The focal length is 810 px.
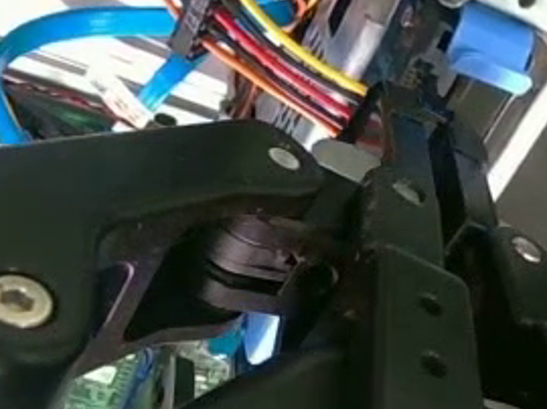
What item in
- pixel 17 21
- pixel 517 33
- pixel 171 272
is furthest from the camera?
pixel 17 21

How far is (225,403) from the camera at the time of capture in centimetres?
7.7

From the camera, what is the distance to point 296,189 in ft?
0.364

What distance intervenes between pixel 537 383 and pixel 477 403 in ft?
0.067

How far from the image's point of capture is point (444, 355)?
0.273ft

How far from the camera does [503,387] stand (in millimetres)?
103

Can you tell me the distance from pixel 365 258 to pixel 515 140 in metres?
0.083

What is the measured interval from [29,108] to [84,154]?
0.603 feet

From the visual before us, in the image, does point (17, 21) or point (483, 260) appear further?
point (17, 21)

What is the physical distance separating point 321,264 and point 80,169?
3.8 cm

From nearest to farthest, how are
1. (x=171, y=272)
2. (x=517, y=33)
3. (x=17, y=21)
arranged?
1. (x=171, y=272)
2. (x=517, y=33)
3. (x=17, y=21)

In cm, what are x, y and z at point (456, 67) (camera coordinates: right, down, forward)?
(3.6, -2.7, 15.3)

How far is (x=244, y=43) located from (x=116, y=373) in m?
0.274

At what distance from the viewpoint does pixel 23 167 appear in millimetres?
88

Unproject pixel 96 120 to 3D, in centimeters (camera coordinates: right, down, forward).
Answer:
(-6.1, -3.0, 29.0)

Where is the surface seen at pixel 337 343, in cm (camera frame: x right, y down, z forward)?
(0.7, 1.6, 9.0)

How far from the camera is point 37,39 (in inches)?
7.17

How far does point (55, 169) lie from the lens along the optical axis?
0.295ft

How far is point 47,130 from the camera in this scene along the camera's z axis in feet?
0.874

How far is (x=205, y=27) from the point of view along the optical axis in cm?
16.0

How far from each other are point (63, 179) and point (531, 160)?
8.56 inches
